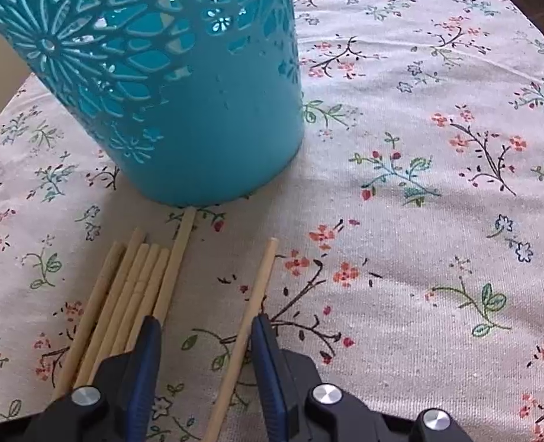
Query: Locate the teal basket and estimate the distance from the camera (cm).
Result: (147,38), 9.0 centimeters
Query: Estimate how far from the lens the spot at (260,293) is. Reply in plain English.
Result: Somewhere near 13.6 centimeters.
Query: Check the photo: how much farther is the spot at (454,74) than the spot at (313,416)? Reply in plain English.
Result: That's about 11.5 centimeters.
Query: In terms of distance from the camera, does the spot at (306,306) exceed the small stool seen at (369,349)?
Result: I don't see the small stool anywhere in the frame.
